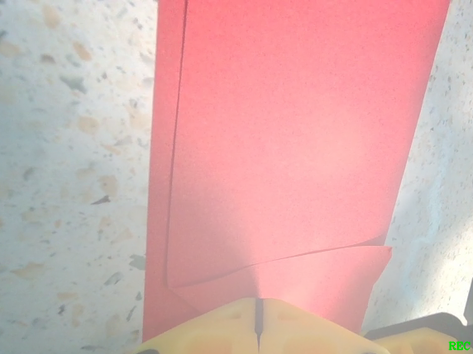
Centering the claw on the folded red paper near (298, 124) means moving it 0.9 centimeters to the right and 5.2 centimeters up.
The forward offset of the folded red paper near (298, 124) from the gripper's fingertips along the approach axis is 1.6 centimeters.
